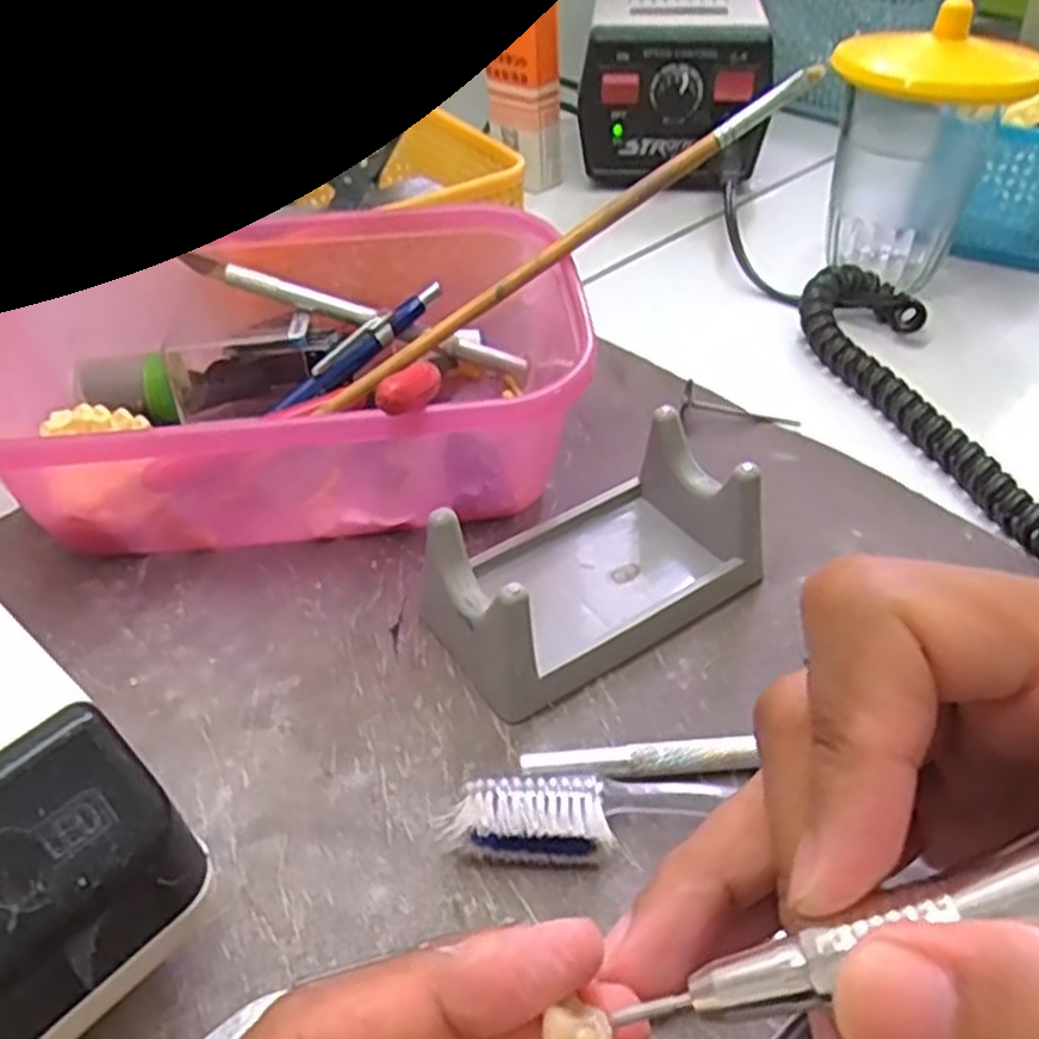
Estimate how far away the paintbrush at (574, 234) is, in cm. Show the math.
Edges: (318, 415), (826, 65)
True size across the line of sight ≈ 20.5 cm
Apparent size = √((826 − 318)² + (415 − 65)²) = 617 px
Focal length ≈ 890 px
Depth = focal length × true size ÷ apparent size = 890 × 20.5 ÷ 617 = 29.6 cm
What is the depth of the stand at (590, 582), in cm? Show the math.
Edges: (440, 642), (754, 464)
True size across the line of sight ≈ 10.8 cm
Apparent size = √((754 − 440)² + (642 − 464)²) = 361 px
Depth = focal length × true size ÷ apparent size = 890 × 10.8 ÷ 361 = 26.6 cm
